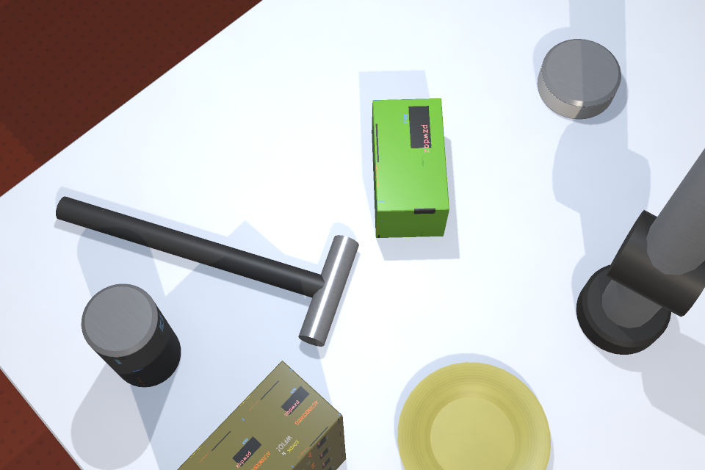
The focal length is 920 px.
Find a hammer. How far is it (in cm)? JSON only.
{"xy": [232, 260], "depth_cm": 91.8}
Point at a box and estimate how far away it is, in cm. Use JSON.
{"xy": [409, 168], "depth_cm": 90.7}
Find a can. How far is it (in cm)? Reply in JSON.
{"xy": [131, 335], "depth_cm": 78.9}
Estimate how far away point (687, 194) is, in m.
0.690
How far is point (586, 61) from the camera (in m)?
0.992
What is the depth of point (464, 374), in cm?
88.5
